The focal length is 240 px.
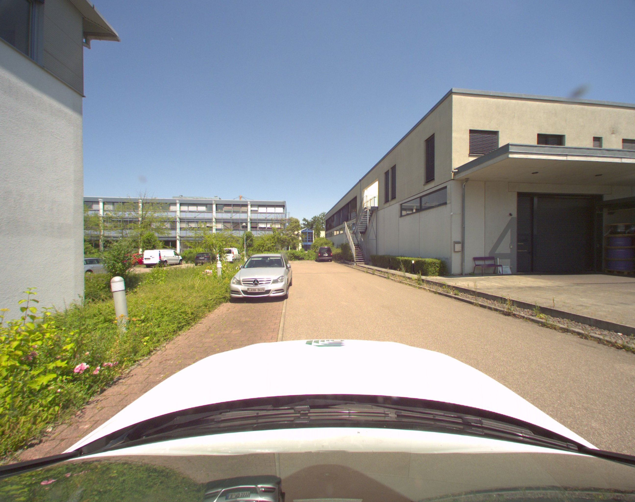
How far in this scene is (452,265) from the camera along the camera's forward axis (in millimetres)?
11879

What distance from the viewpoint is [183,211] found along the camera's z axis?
4125cm

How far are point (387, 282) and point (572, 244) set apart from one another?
10.9m

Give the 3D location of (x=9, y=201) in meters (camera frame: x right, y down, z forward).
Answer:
(-7.29, -1.12, 5.54)

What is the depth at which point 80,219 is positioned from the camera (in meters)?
7.30

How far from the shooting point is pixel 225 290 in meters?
7.41

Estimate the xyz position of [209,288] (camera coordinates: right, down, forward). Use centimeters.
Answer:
(-332, 114, 700)

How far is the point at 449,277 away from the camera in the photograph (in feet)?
36.4

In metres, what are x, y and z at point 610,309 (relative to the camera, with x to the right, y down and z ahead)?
(6.39, 1.30, 5.27)

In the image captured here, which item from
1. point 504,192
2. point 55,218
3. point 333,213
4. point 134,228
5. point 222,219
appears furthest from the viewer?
point 333,213

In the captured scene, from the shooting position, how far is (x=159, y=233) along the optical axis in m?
34.4

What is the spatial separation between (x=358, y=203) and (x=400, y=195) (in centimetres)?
1117

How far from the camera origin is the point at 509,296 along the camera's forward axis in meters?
6.68

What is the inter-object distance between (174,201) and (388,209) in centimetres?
3767

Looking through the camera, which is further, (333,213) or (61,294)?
(333,213)

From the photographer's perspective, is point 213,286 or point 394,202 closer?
point 213,286

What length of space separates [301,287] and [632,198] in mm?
16045

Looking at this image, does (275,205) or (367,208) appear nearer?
(367,208)

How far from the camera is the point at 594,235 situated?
12751 millimetres

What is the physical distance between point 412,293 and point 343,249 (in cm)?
1754

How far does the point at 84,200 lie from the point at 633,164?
2023cm

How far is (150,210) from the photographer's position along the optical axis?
33653 millimetres

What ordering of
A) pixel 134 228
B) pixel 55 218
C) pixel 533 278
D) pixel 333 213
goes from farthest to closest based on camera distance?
pixel 333 213 > pixel 134 228 > pixel 533 278 > pixel 55 218
